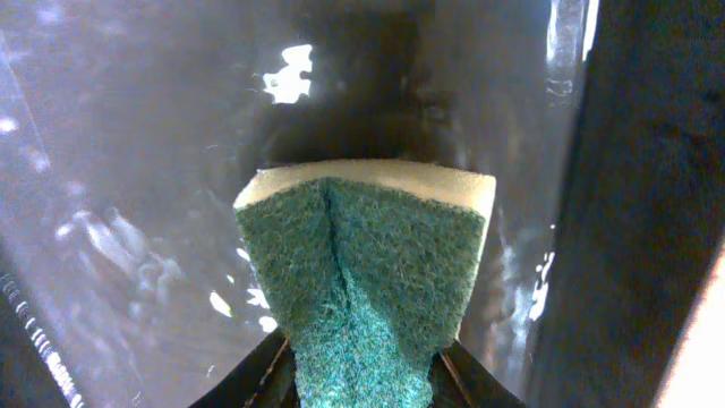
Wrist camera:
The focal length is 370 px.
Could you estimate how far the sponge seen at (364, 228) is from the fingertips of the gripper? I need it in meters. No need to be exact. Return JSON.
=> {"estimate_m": 0.04}
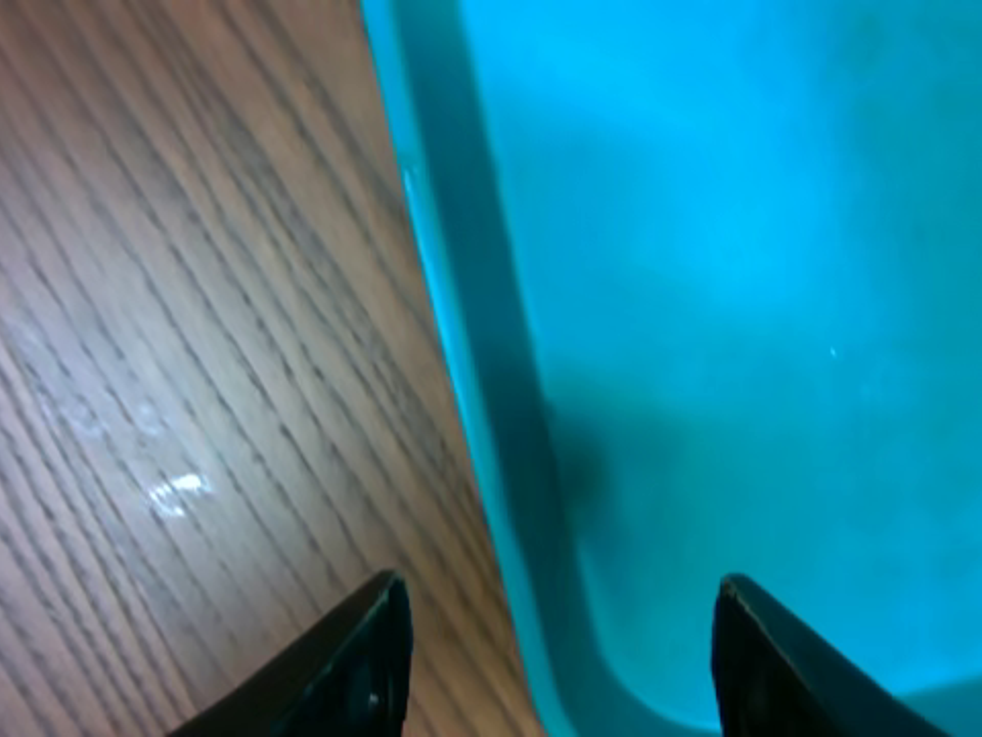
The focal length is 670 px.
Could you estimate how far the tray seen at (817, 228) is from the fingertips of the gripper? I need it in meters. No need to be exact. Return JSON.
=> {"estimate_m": 0.09}
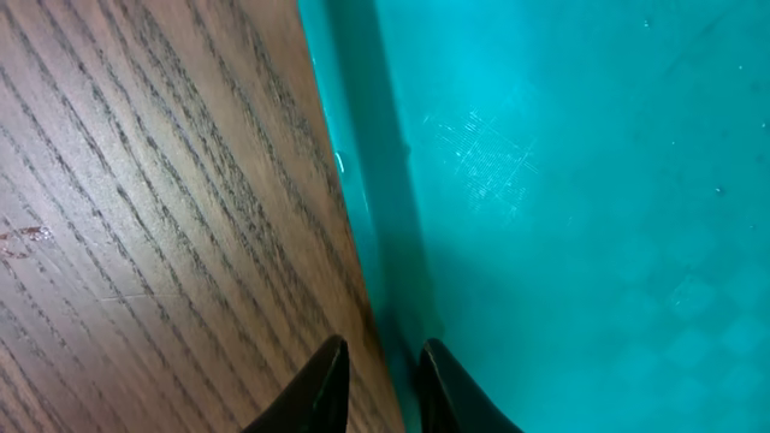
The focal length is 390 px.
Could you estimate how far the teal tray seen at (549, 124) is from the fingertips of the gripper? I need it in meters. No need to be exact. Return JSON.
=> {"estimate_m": 0.07}
